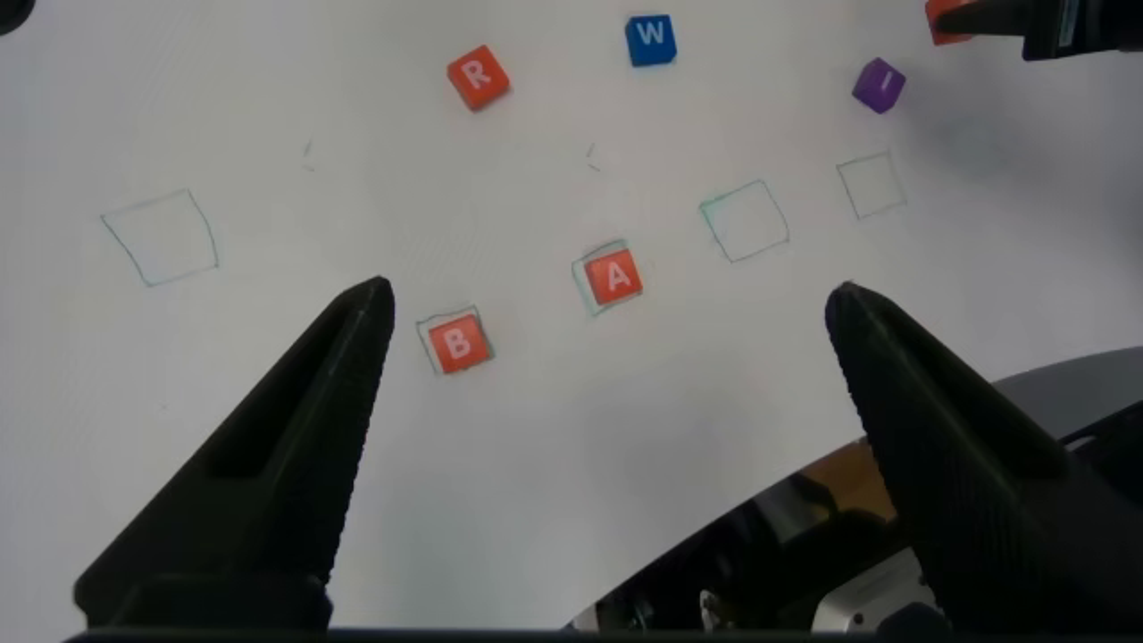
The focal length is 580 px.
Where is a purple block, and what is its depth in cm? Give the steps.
Position in the image: (879, 88)
Opposite edges: (861, 72), (897, 98)
Apparent span = sqrt((897 - 861)^2 + (98 - 72)^2) = 44 px
Real span ≈ 3.5 cm
Distance = focal length * real span / apparent span = 580 * 3.5 / 44 = 46.1 cm
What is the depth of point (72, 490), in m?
0.323
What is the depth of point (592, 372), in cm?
39.3
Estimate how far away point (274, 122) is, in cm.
35.9
